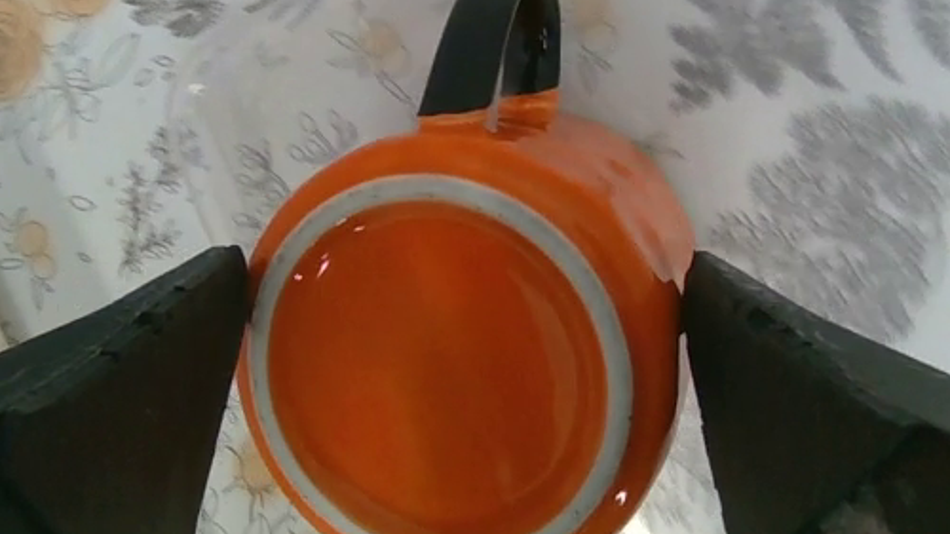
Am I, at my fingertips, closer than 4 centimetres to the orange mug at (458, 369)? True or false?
True
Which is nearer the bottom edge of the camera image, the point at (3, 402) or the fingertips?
The point at (3, 402)
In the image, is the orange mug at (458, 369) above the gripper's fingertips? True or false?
False
